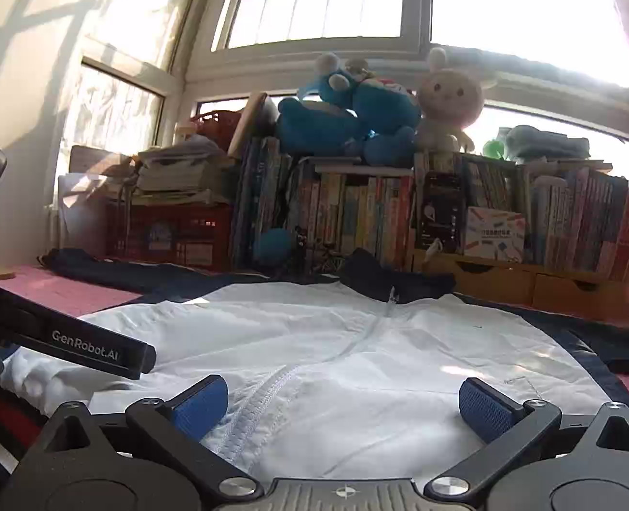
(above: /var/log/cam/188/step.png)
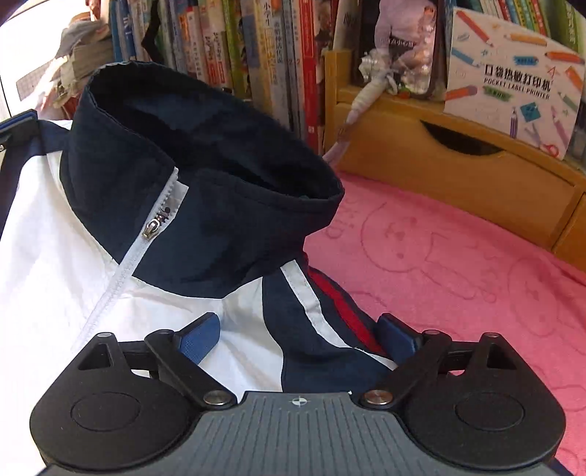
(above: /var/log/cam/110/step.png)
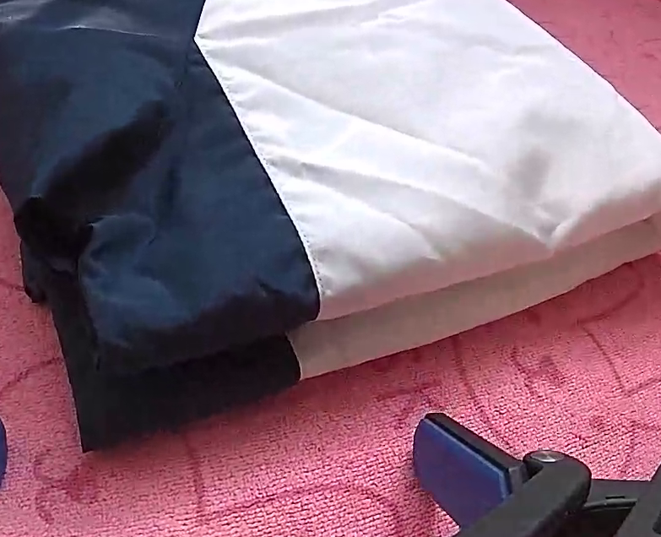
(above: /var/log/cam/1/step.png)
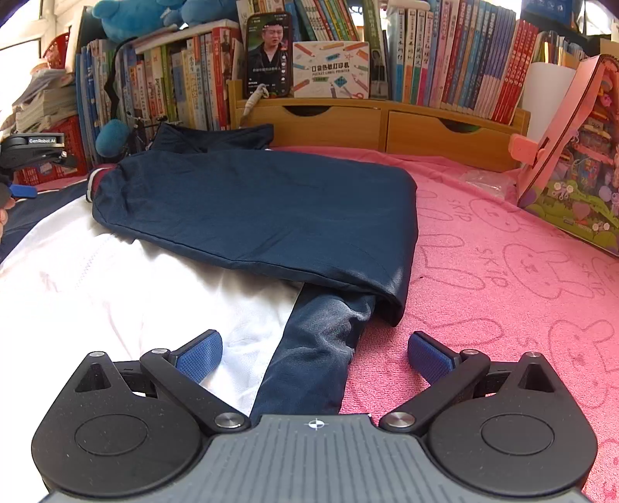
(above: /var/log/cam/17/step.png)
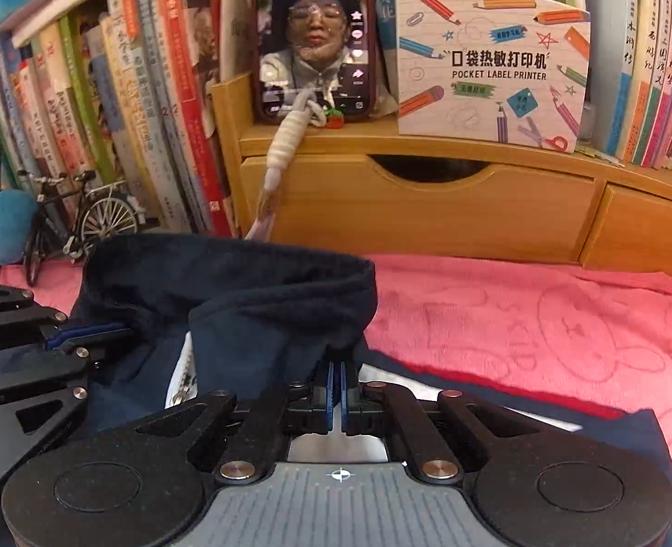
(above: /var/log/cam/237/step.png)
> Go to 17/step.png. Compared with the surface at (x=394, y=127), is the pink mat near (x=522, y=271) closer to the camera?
Yes
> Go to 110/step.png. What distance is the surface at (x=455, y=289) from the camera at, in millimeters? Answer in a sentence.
The surface at (x=455, y=289) has a depth from the camera of 160 millimetres.
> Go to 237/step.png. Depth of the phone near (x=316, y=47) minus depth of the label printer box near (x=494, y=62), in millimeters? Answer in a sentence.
Measured from the camera, the phone near (x=316, y=47) sits behind the label printer box near (x=494, y=62) by 35 millimetres.
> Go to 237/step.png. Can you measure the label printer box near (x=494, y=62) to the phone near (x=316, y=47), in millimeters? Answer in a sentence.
Measured in 3D, the distance from the label printer box near (x=494, y=62) to the phone near (x=316, y=47) is 104 millimetres.
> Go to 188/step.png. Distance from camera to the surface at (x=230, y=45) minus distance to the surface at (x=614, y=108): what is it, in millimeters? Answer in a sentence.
The surface at (x=230, y=45) sits deeper in the scene than the surface at (x=614, y=108), by 372 millimetres.
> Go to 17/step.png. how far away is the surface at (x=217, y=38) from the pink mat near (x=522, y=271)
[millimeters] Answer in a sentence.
The pink mat near (x=522, y=271) and the surface at (x=217, y=38) sit about 501 millimetres from each other.
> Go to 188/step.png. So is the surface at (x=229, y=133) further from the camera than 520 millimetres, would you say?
Yes
